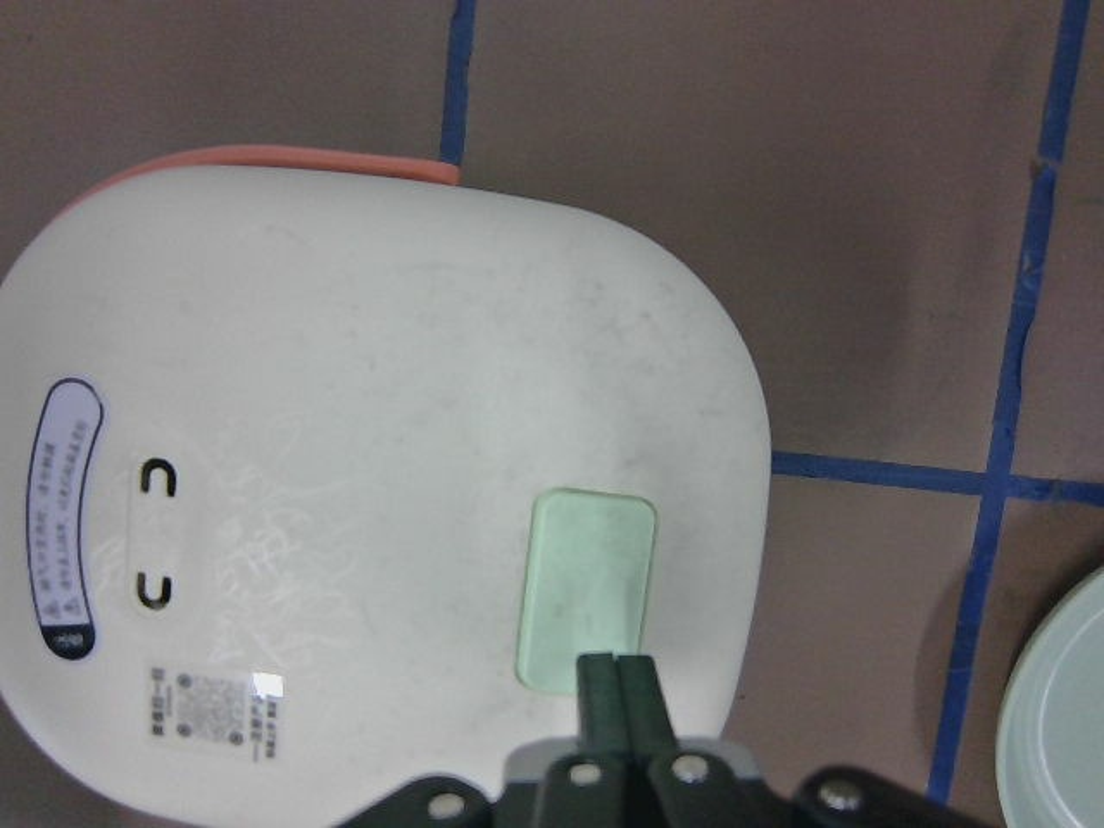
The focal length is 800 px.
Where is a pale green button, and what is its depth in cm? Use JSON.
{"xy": [592, 539], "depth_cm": 16.6}
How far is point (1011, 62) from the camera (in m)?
0.32
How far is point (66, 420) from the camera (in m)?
0.17
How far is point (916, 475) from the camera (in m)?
0.34
